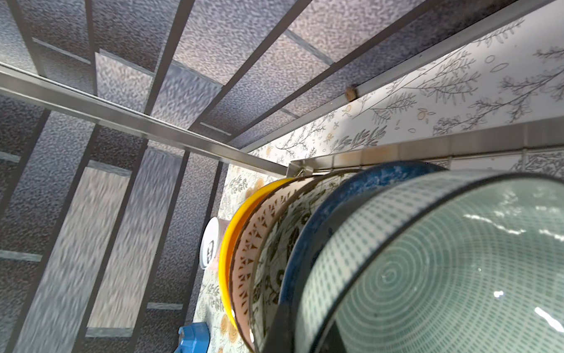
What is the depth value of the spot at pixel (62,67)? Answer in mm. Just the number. 503
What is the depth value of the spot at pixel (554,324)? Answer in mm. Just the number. 101
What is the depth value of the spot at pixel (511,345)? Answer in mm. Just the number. 108
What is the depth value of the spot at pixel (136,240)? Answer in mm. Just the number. 628
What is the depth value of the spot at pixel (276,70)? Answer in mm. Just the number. 380
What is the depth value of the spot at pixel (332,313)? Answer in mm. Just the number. 67
